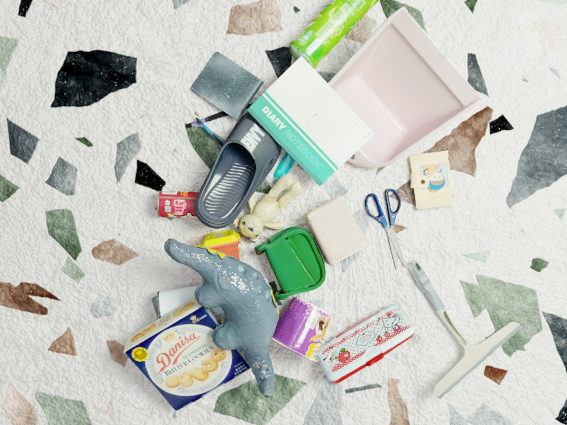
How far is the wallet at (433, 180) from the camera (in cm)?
116.0
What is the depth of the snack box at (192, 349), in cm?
110.3
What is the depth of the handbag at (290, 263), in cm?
113.1
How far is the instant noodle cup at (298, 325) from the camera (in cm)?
112.0
